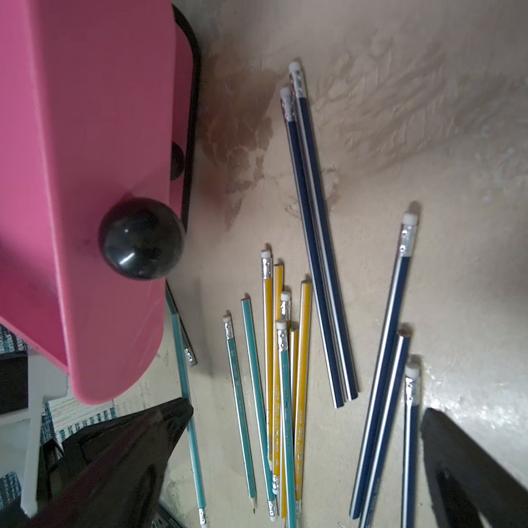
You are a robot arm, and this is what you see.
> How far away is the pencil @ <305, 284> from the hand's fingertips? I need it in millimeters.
108 mm
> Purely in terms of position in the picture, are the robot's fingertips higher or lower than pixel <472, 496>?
higher
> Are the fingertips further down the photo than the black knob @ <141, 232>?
yes
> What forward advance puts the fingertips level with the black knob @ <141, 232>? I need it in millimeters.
40 mm
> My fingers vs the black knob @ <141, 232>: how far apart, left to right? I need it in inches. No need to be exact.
2 in to the left
